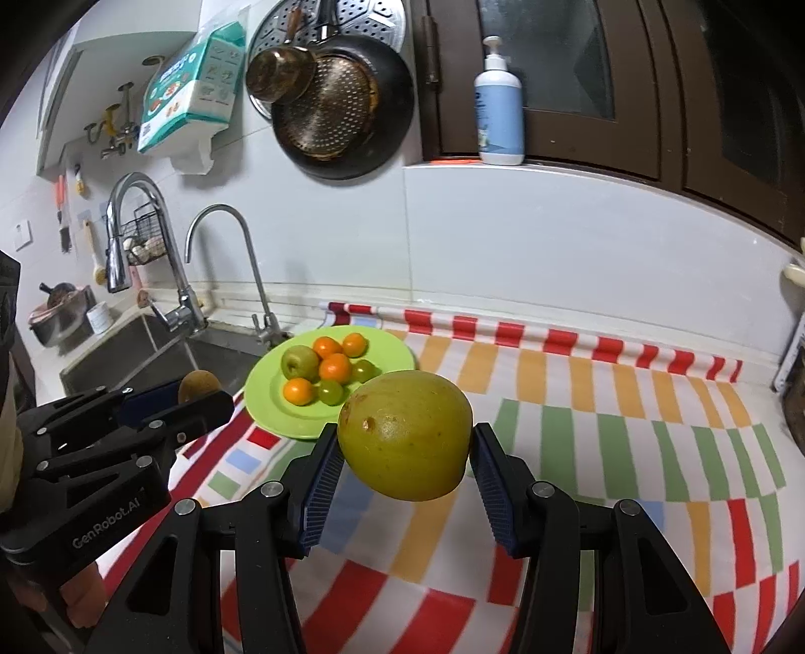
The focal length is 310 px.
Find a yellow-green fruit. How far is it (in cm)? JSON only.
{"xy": [406, 425], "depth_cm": 9.0}
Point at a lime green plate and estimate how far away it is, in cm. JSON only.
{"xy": [272, 412], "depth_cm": 32.9}
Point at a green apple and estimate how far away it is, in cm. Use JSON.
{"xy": [300, 361], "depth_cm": 36.1}
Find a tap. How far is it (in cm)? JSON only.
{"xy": [188, 314], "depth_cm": 55.6}
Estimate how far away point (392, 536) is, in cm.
21.8
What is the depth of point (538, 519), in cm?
6.5
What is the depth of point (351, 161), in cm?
35.5
